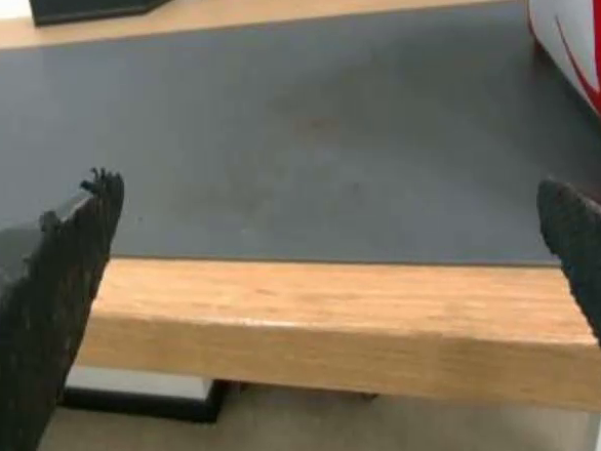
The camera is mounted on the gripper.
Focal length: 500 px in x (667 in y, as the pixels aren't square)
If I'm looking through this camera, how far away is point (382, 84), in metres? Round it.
approx. 0.39 m
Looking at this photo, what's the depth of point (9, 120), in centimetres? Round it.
approx. 44 cm
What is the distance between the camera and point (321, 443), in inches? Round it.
approx. 45 in
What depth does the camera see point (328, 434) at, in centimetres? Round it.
approx. 117 cm
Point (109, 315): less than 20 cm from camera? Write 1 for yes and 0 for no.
0
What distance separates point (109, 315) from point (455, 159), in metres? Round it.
approx. 0.20 m
